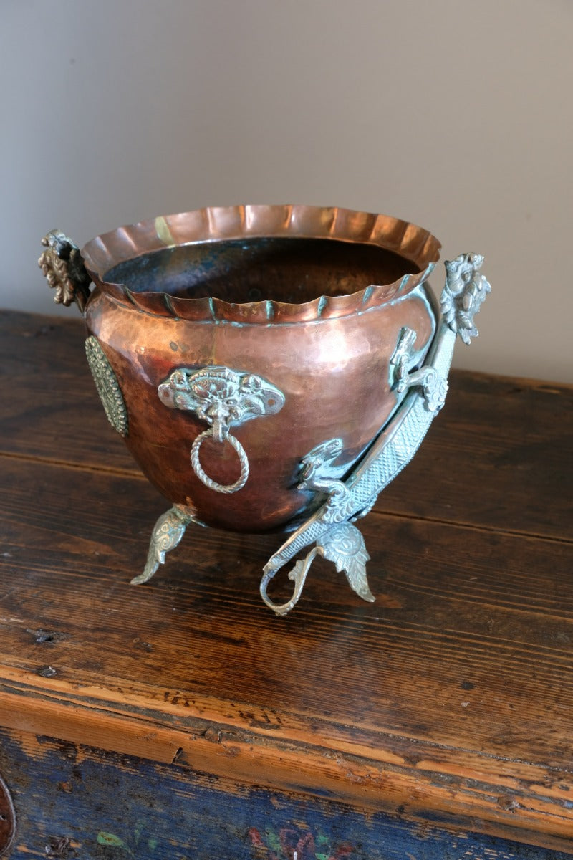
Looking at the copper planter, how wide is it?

approx. 269 mm

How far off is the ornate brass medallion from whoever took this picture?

approx. 848 mm

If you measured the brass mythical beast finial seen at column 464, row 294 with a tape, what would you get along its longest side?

approx. 60 mm

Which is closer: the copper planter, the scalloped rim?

the copper planter

